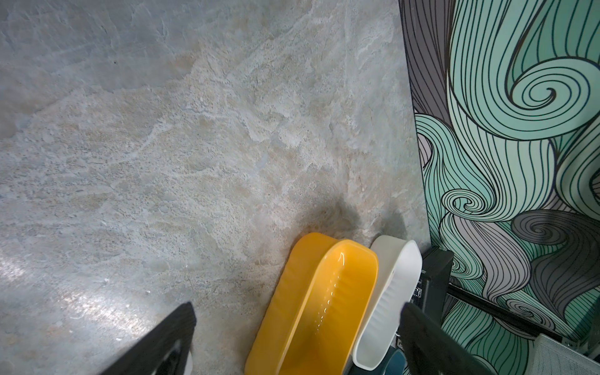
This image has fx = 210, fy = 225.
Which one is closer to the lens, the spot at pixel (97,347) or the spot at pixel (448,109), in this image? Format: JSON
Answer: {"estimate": "spot at pixel (97,347)"}
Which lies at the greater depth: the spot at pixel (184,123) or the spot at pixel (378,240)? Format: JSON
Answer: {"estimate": "spot at pixel (378,240)"}
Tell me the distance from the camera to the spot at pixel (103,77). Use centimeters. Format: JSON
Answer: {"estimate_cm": 15.4}
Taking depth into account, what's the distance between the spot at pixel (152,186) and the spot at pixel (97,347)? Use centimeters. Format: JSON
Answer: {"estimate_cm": 13.8}
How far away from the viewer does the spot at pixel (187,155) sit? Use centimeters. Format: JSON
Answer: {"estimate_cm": 19.7}
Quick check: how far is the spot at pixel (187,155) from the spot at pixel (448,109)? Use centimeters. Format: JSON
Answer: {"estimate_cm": 51.0}
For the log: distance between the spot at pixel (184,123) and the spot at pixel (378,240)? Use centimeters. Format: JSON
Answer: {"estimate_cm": 40.7}
